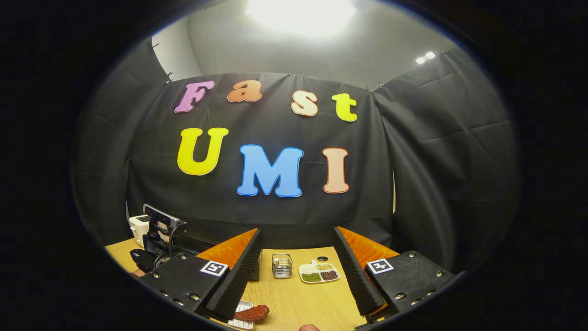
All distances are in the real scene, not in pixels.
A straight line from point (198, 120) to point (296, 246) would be 100 cm long.
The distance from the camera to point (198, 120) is 71 cm.
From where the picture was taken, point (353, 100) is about 102 cm away.
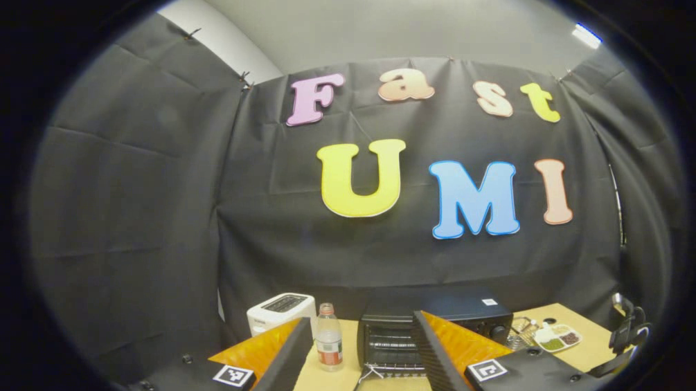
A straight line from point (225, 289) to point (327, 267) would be 57 cm long.
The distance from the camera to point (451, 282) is 68 cm.
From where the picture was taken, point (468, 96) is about 84 cm away.
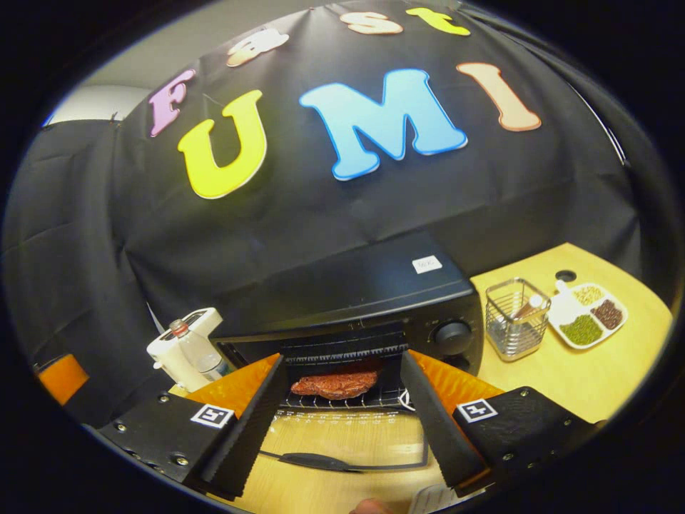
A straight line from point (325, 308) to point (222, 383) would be 13 cm long.
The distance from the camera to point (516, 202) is 42 cm.
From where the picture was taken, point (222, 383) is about 9 cm away.
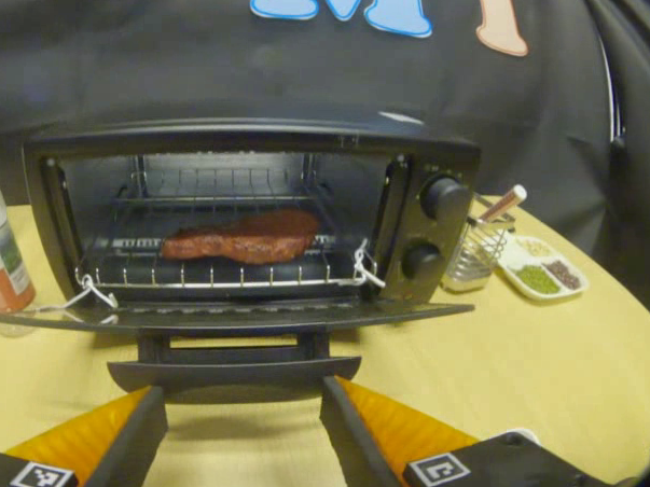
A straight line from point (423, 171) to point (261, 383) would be 21 cm long.
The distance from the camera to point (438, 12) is 54 cm.
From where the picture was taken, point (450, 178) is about 27 cm away.
